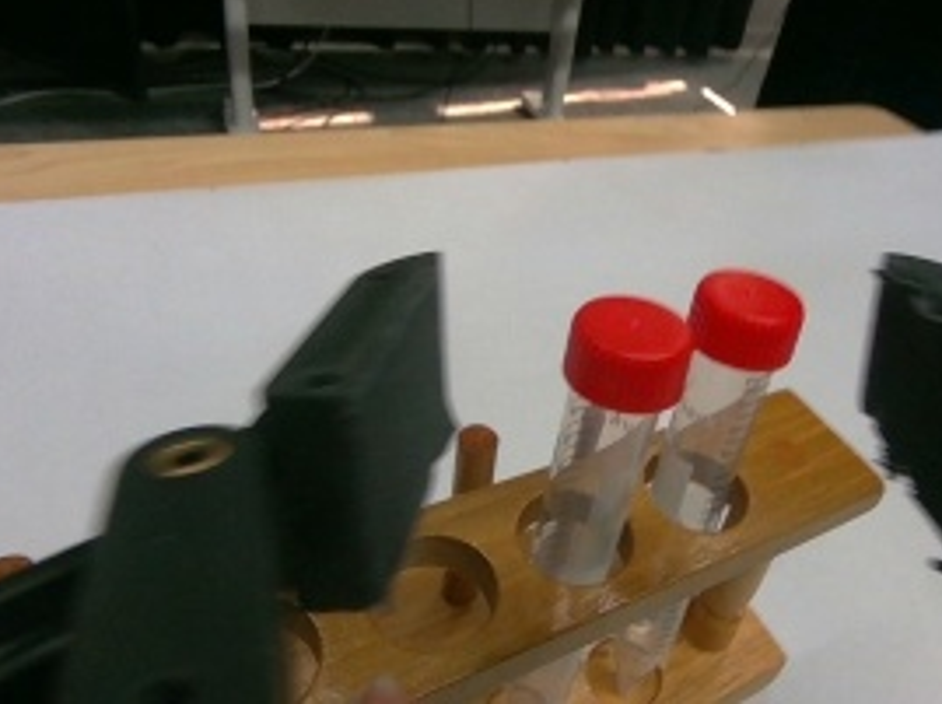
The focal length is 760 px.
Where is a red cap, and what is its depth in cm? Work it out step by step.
Location: (628, 362)
Edge pixels: (568, 341), (684, 367)
Apparent size = sqrt((684 - 568)**2 + (367 - 341)**2) = 119 px
Physical size ~ 1.6 cm
Depth = focal length * physical size / apparent size = 760 * 1.6 / 119 = 10.2 cm
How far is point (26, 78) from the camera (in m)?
1.706
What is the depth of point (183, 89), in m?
1.811
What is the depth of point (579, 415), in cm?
10.4
